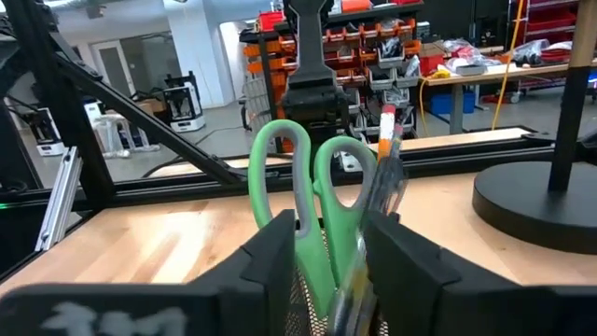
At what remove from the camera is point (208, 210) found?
0.430 metres

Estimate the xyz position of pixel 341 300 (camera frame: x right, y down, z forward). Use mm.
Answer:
(17, 54, 124)

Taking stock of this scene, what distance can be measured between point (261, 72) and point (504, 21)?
9.439 ft

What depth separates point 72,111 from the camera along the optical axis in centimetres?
42.9

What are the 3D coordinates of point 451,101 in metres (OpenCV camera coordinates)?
(1.099, -0.489, 2.169)

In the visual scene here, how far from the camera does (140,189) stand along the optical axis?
48.8 centimetres

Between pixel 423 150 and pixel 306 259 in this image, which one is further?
pixel 423 150

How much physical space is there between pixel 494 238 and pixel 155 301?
328 mm

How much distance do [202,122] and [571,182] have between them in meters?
5.133

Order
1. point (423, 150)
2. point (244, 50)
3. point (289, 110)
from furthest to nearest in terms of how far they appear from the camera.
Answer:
point (244, 50) → point (423, 150) → point (289, 110)

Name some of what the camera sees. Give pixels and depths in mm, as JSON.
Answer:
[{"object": "orange pencil", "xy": [384, 148], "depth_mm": 155}]

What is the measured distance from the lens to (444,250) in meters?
0.072

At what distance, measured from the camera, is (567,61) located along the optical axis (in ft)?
5.892

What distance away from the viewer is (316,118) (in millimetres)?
416

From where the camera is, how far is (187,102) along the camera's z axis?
489.7 centimetres

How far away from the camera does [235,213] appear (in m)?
0.410

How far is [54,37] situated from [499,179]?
58.7cm

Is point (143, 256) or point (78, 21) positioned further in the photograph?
point (78, 21)
